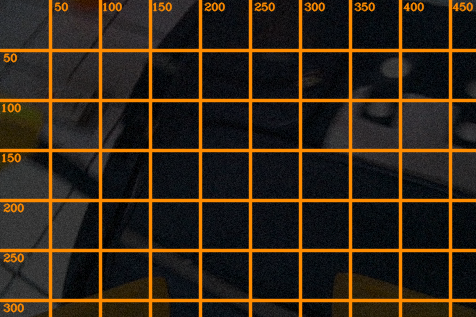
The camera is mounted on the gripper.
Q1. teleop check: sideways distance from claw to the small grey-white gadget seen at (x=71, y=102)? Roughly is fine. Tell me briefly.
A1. Around 195 mm to the left.

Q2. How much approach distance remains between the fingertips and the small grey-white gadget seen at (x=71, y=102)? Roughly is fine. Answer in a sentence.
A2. The small grey-white gadget seen at (x=71, y=102) is 336 mm ahead.

